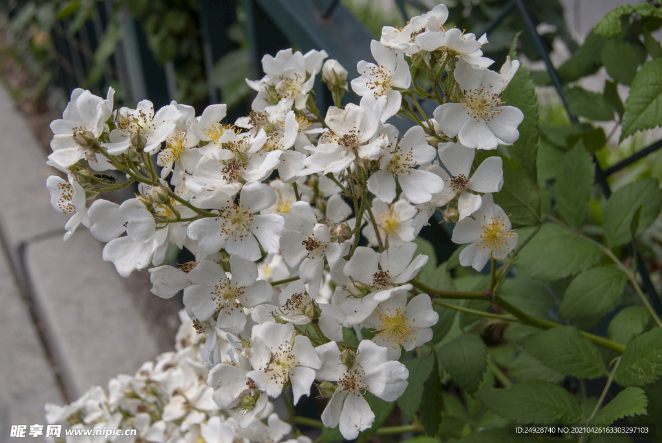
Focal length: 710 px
The white flower at (357, 383) is approximately 1.3in in width.
From where the picture was taken, the green stem at (553, 324) is about 12.0in away.
The flower cluster at (299, 211) measures 6.2in across.
Between the green leaf at (529, 123) and the white flower at (357, 383), the greater distance from the camera belongs to the green leaf.
